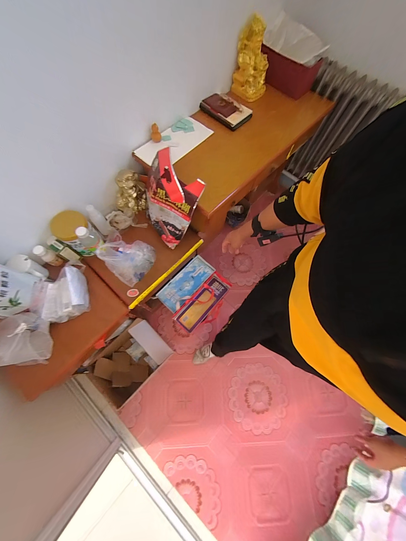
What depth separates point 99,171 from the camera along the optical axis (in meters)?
0.825

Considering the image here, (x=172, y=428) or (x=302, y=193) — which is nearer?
(x=302, y=193)

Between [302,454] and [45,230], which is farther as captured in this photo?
[302,454]

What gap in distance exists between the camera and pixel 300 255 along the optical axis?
0.368 metres

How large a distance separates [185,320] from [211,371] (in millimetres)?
393

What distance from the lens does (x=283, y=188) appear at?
5.865 feet

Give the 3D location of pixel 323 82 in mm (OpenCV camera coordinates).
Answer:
(642, -1001, 1013)

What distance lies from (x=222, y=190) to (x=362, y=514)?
4.870 feet

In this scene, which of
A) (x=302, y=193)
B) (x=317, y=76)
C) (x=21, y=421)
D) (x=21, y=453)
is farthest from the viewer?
(x=317, y=76)

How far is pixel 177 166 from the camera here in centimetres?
82.2

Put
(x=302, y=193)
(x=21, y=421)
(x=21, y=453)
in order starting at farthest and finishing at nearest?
1. (x=21, y=421)
2. (x=21, y=453)
3. (x=302, y=193)

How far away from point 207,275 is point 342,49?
1312 millimetres

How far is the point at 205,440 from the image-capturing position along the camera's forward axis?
41.98 inches

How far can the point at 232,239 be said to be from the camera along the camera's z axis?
673 mm

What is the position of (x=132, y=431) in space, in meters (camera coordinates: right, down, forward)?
(-0.398, 0.903, 1.069)

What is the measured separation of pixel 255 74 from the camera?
924mm

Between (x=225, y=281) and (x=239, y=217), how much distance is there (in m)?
0.556

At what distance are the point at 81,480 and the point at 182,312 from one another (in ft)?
2.584

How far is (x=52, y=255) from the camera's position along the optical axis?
81.2cm

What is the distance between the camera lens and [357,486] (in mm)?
878

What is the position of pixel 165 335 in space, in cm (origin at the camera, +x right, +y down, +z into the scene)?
(-24.6, 43.2, 125.9)

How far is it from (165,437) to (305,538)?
802 millimetres
